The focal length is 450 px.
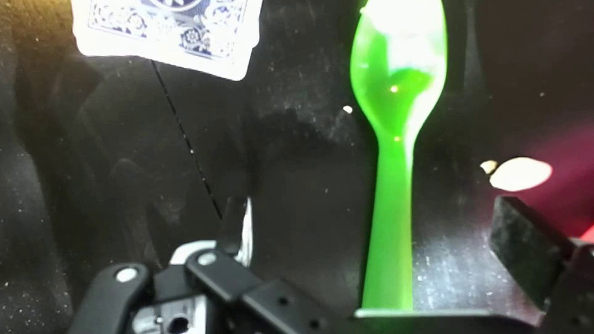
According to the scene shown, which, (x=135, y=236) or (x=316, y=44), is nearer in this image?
(x=316, y=44)

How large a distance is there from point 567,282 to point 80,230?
17.5 centimetres

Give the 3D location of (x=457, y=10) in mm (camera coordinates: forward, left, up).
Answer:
(159, -56, 55)

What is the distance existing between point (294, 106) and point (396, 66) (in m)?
0.040

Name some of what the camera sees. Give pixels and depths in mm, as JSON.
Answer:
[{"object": "green spoon", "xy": [397, 143], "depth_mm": 163}]

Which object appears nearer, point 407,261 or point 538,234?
point 538,234

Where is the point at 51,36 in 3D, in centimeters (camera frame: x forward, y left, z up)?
(16.5, 9.1, 4.8)

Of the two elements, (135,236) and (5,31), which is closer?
(5,31)

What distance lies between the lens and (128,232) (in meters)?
0.190

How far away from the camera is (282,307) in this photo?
0.089 meters

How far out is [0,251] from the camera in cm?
19.4

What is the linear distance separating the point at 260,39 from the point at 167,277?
91 millimetres

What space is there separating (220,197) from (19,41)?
9.5 cm

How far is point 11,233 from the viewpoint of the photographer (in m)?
0.191

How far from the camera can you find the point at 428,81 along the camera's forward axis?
0.512ft

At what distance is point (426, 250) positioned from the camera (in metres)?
0.189

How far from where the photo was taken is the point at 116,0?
15.8 cm

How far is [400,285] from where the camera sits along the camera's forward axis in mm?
181
